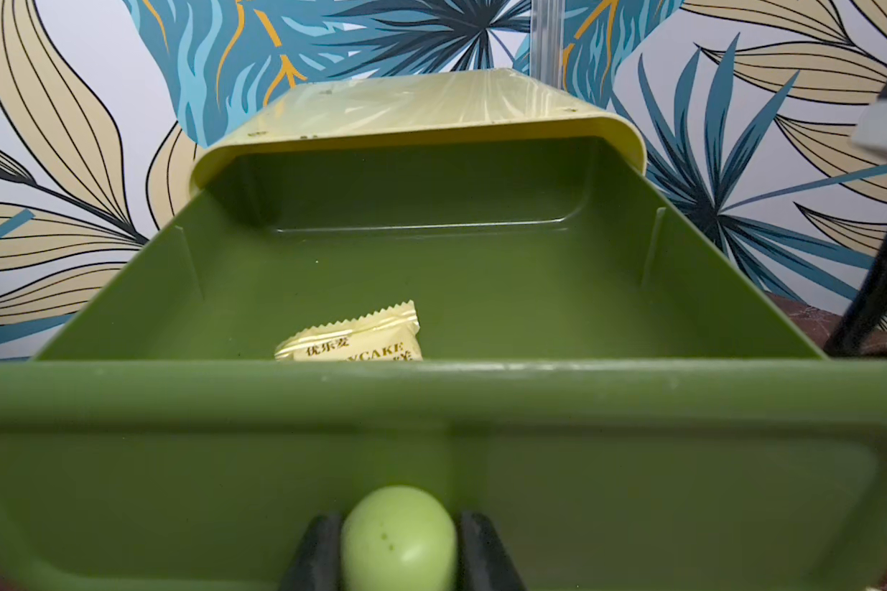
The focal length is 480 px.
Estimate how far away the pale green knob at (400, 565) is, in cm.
7.9
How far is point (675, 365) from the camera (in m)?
0.081
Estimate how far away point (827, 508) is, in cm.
9.0
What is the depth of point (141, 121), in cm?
49.6
